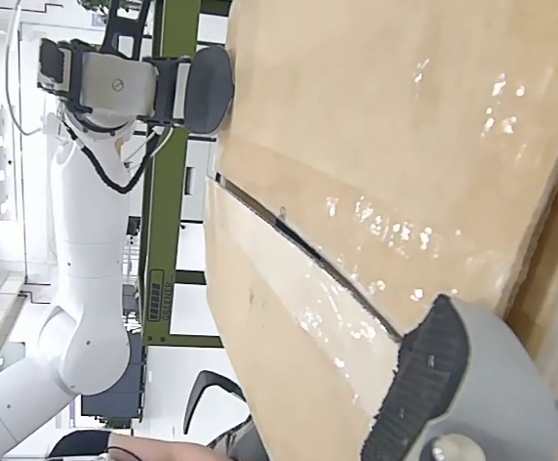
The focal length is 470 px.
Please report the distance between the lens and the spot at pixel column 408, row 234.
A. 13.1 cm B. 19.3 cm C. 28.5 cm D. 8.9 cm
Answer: A
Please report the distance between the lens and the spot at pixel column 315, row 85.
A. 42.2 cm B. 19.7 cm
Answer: B
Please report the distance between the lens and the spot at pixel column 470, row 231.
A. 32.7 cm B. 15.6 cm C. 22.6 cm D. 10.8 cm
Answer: D
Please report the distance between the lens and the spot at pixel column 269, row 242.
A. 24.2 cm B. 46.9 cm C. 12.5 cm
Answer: A
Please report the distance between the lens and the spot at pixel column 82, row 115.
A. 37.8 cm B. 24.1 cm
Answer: A
